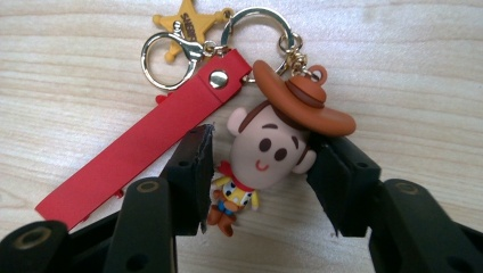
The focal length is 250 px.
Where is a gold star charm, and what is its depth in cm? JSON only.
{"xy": [196, 22], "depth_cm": 10.0}
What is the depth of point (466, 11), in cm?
10.1
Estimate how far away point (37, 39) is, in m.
0.108
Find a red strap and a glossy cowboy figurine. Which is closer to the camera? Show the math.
Red strap: at (139, 146), depth ≈ 10.3 cm
Glossy cowboy figurine: at (270, 151), depth ≈ 7.8 cm
Compare the depths: 7.8 < 10.3
Closer: glossy cowboy figurine
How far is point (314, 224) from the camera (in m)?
0.111
